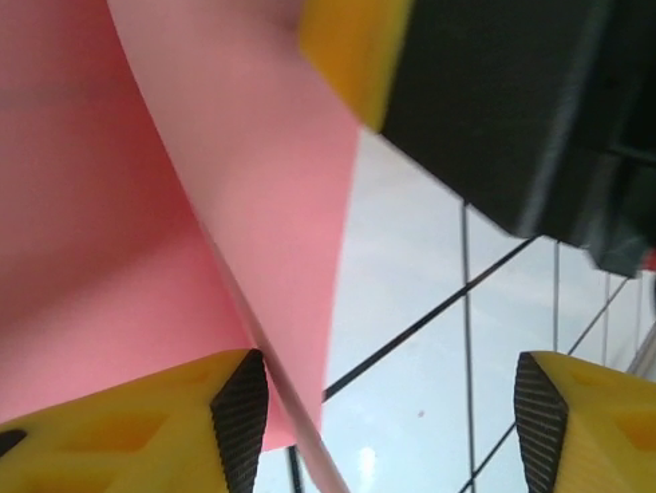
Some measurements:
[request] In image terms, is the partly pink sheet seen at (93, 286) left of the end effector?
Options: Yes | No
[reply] Yes
